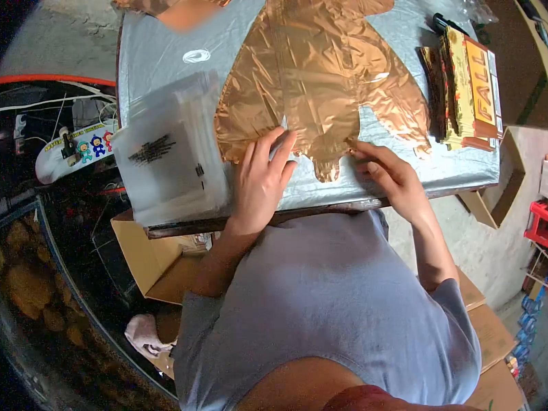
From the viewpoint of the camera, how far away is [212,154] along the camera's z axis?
347mm

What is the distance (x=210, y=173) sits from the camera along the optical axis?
0.351m

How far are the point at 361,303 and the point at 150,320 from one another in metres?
0.871

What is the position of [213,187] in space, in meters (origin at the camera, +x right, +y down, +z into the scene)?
(-0.106, -0.031, 0.361)

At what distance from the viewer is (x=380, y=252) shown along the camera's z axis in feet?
0.771

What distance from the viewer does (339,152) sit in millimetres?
337

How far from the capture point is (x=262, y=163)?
28.9cm

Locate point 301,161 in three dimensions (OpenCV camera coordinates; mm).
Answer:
(46, -75, 351)

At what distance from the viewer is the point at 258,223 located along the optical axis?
1.027 ft

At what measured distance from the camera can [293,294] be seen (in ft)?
0.719

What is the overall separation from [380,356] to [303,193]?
28.4 centimetres

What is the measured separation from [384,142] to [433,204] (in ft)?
3.234

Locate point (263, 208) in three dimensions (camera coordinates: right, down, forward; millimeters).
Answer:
(-15, 4, 300)

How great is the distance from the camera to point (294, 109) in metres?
0.326

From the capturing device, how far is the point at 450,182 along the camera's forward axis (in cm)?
31.1

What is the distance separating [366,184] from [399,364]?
11.61 inches
